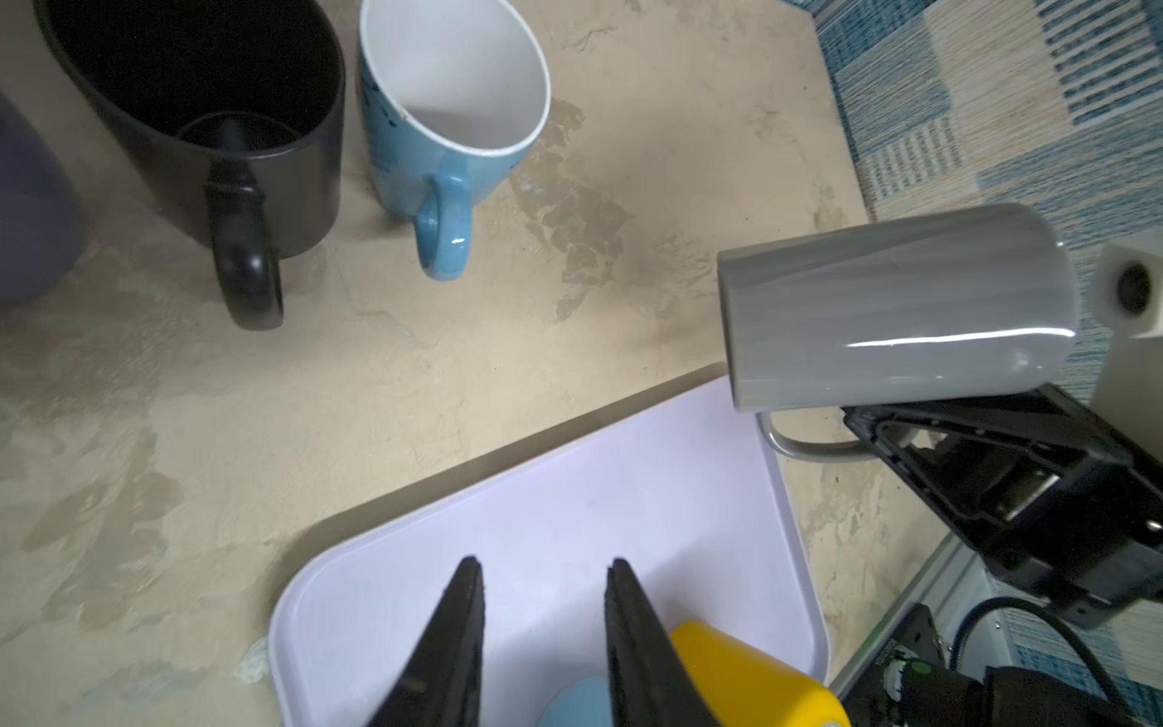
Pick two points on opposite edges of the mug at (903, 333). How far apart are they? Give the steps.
Physical size ≈ 7.2 cm
Edges: (889, 221), (912, 400)
Size in the image = √((912 − 889)² + (400 − 221)²) = 180 px
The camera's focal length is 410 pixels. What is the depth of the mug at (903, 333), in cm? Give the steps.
Distance from the camera = focal length × physical size / size in the image = 410 × 7.2 / 180 = 16.4 cm
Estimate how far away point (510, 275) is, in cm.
28.4
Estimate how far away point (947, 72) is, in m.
0.53
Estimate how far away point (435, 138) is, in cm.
16.1
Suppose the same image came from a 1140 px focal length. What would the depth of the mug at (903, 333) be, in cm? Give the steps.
Distance from the camera = focal length × physical size / size in the image = 1140 × 7.2 / 180 = 45.6 cm
